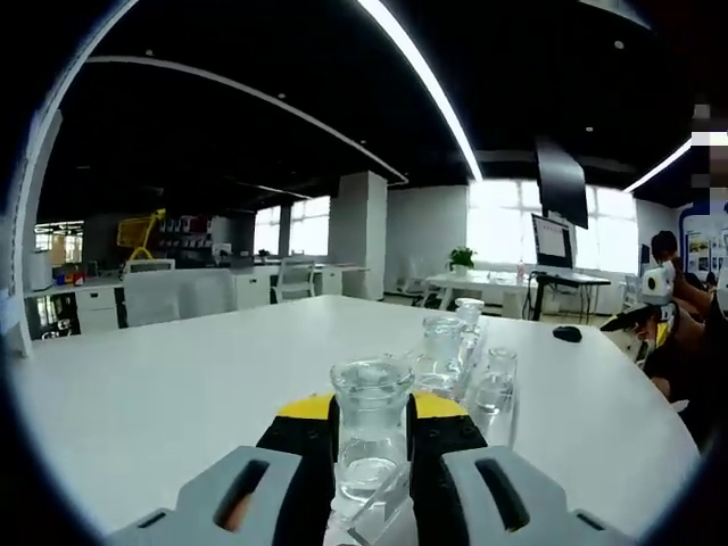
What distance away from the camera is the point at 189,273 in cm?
67.1

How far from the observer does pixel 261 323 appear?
0.658 metres

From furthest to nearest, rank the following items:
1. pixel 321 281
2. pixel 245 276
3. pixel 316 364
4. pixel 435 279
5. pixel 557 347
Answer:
pixel 321 281 → pixel 435 279 → pixel 245 276 → pixel 557 347 → pixel 316 364

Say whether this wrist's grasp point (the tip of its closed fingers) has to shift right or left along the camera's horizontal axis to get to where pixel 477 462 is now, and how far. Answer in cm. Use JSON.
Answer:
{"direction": "right", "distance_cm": 3.3}

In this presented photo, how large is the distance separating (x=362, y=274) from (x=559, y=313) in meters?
3.944

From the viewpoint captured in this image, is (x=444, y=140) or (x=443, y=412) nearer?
(x=443, y=412)

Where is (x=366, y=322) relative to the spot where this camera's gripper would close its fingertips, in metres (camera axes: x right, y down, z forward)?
(-0.014, 0.091, 0.622)

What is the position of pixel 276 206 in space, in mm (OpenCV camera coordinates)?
(-2316, -1726, 5371)

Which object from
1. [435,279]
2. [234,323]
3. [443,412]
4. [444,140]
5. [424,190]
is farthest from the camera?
[424,190]

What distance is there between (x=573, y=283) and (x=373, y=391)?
0.908 meters

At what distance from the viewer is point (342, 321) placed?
0.748 meters

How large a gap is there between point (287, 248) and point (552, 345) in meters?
5.464

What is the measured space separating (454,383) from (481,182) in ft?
17.021

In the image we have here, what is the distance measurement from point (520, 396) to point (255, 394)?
41.5cm

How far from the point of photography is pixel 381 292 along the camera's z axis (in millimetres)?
4715

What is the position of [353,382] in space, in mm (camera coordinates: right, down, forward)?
(-8, 46, 99)

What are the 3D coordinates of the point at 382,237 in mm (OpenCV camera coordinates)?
(213, -794, 4721)

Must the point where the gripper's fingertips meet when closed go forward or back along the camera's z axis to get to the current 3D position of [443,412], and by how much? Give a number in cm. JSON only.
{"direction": "back", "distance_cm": 4.3}

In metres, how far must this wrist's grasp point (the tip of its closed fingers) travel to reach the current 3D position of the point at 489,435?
0.227

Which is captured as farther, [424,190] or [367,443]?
[424,190]

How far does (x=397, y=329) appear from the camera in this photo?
68.4cm

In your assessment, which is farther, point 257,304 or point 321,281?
point 321,281

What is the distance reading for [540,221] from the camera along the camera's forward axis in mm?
845

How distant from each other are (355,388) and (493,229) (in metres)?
5.099

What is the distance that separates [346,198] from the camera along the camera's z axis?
14.919 feet

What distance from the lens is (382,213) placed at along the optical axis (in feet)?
15.397

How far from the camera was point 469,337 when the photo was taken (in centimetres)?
27.3
